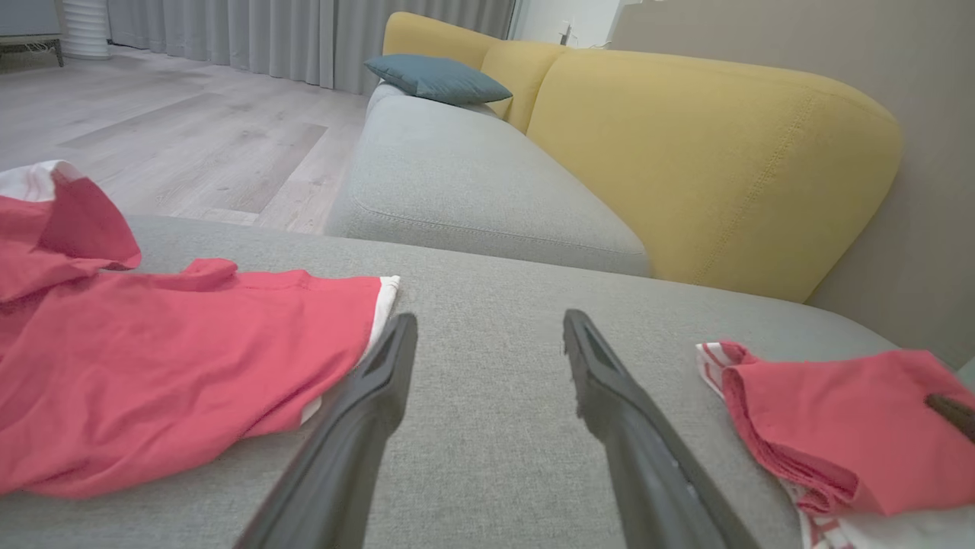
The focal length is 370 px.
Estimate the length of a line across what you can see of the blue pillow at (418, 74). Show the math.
True size ~ 65.3 cm
Endpoints: (365, 63), (511, 94)
Size in the image = sqrt((511 - 365)**2 + (94 - 63)**2) = 149 px
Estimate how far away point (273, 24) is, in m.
2.842
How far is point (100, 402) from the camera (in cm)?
15.0
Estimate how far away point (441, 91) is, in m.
1.449
